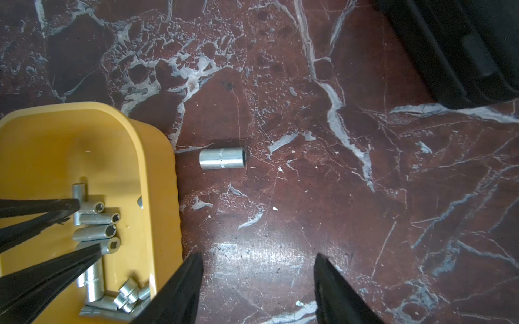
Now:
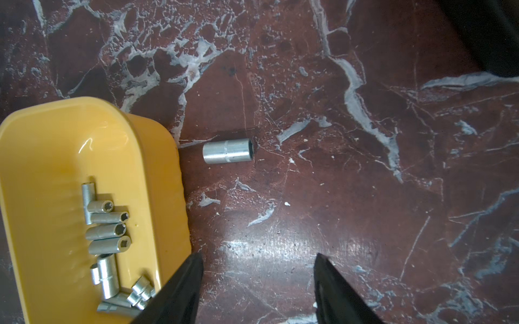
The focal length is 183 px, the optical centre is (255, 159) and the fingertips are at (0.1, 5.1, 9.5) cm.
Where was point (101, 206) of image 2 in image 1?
[92, 207]
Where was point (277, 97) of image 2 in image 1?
[269, 112]
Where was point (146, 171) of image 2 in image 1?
[147, 173]
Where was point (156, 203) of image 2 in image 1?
[154, 204]
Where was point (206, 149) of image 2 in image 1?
[202, 156]
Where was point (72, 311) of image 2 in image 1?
[53, 315]
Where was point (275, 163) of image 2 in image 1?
[266, 171]
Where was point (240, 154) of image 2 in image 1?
[234, 162]
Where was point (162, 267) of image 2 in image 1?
[157, 267]
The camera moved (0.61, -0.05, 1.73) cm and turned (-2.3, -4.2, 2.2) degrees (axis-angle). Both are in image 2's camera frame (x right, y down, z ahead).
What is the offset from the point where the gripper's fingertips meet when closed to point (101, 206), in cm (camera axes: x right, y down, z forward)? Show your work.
Same point in image 1: (92, 207)
Lens distortion: small
Without the rotation = (92, 207) rotated by (2.3, 4.2, -2.2) degrees = (118, 202)
Disparity in x = 118 - 101 = 17 px
Pixels from centre = 118 - 255 = -137 px
Depth = (focal length · move right - pixels from centre · move ahead) / disparity = (183 · 0.61 - (-137) · 1.73) / 17 = (111.63 - (-237.01)) / 17 = 348.64 / 17 = 20.5 cm
Right of the camera ≈ -17.3 cm
Down from the camera ≈ 5.0 cm
From the fingertips = (right, down, depth) - fingertips = (-17.3, 5.0, 20.5) - (0.1, 5.1, 9.5) = (-17.4, -0.1, 11.0) cm
Between the fingers? no
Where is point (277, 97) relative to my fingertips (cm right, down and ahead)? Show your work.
Same point in image 1: (269, 112)
Lens distortion: small
Without the rotation = (269, 112) rotated by (2.3, 4.2, -2.2) degrees = (281, 103)
Disparity in y = 103 - 97 = 6 px, too small to triangulate
Depth by eye ≈ 17.3 cm
Right of the camera ≈ 2.1 cm
Down from the camera ≈ -5.5 cm
From the fingertips = (right, down, depth) - fingertips = (2.1, -5.5, 17.3) - (0.1, 5.1, 9.5) = (2.0, -10.6, 7.8) cm
Between the fingers? no
